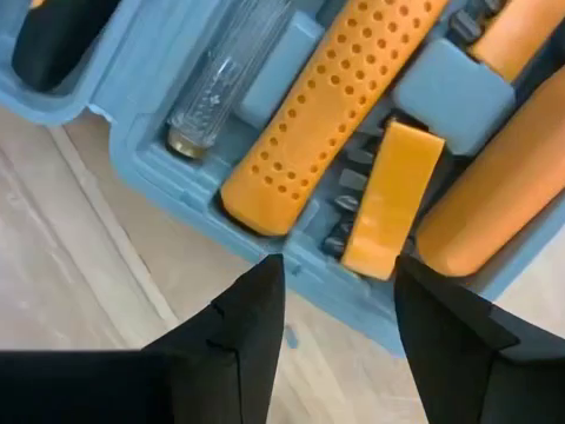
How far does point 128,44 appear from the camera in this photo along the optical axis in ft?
0.354

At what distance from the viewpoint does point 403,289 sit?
0.311ft

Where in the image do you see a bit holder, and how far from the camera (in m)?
(386, 193), 0.112 m

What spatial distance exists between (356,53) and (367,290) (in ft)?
0.234

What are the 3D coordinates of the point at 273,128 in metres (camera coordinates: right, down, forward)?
(-0.002, -0.023, 0.108)

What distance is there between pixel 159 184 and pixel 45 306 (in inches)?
3.40

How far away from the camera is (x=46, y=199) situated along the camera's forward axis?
0.147 metres

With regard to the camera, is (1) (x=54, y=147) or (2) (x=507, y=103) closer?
(2) (x=507, y=103)

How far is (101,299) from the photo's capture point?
0.156 meters

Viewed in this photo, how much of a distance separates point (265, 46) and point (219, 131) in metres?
0.028

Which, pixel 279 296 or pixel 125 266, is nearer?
pixel 279 296

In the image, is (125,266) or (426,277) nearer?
(426,277)

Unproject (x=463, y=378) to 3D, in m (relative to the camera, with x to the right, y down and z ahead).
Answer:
(0.033, 0.030, 0.066)

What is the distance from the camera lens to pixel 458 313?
2.72 inches

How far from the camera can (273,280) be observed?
0.089 m

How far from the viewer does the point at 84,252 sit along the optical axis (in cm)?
15.1

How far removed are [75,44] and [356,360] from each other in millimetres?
143

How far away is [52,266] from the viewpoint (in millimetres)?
154
